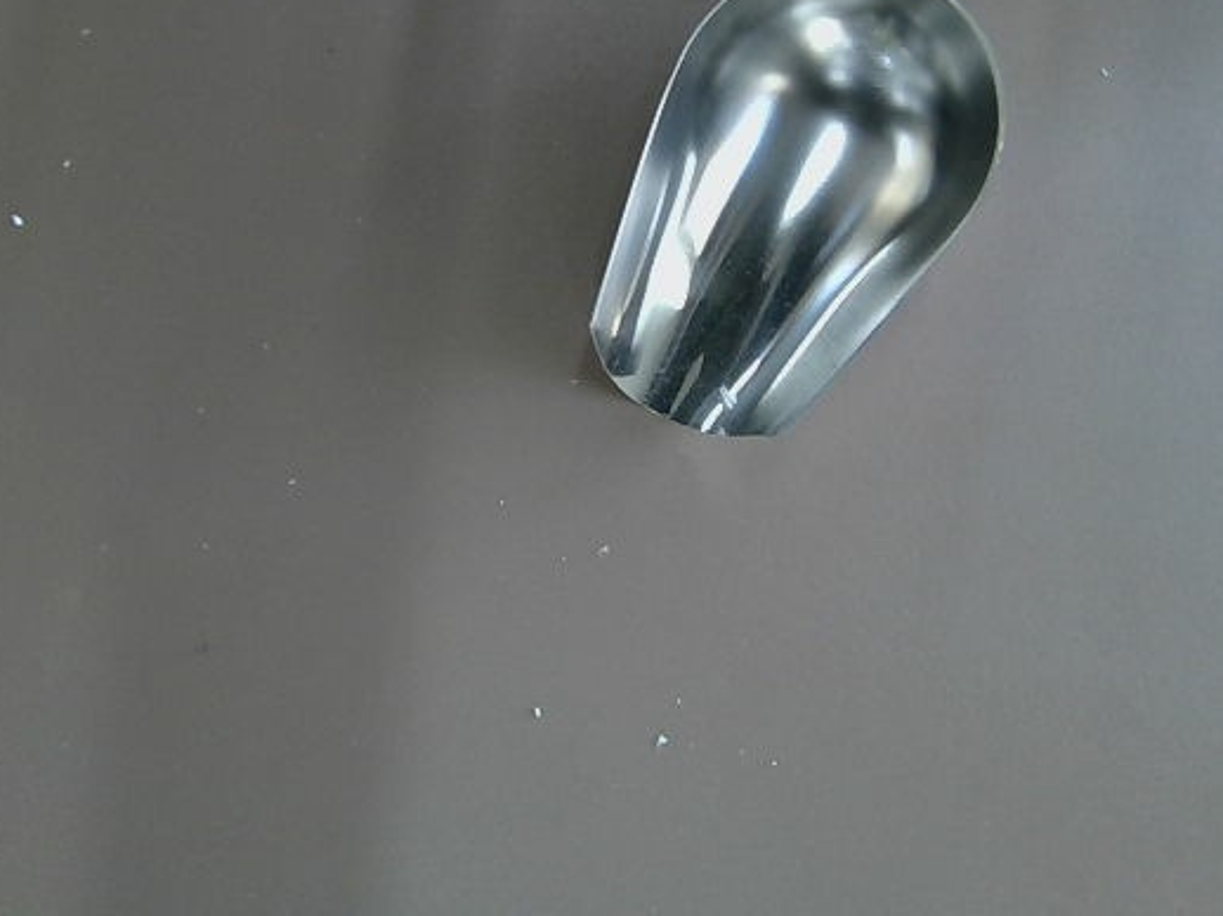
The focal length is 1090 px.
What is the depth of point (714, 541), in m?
0.355
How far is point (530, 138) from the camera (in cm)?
35.6
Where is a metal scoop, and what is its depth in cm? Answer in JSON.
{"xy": [822, 142], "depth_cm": 33.4}
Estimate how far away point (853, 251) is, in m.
0.334
